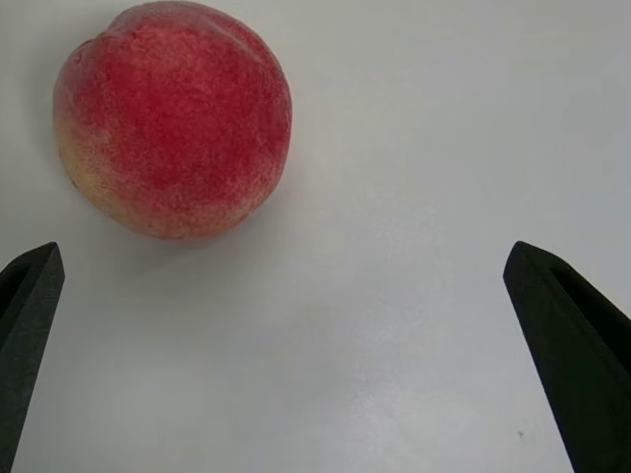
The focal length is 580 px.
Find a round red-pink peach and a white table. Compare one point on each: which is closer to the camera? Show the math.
Round red-pink peach: at (172, 118), depth ≈ 14.9 cm
White table: at (369, 408), depth ≈ 23.9 cm
Depths: 14.9 < 23.9
Answer: round red-pink peach
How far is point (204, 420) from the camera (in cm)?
23.4
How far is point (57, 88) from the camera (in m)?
0.17
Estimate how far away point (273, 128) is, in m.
0.16
